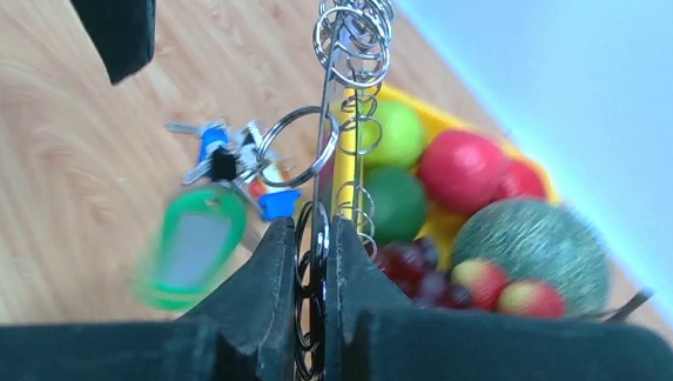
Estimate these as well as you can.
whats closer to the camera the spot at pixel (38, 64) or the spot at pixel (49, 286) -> the spot at pixel (49, 286)
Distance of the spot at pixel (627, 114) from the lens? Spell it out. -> sixty-one centimetres
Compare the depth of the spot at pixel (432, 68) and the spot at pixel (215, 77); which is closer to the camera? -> the spot at pixel (215, 77)
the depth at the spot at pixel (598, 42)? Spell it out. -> sixty-one centimetres
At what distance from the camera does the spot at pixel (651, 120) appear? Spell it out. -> sixty centimetres
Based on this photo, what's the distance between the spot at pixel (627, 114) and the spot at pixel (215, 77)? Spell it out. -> forty-eight centimetres
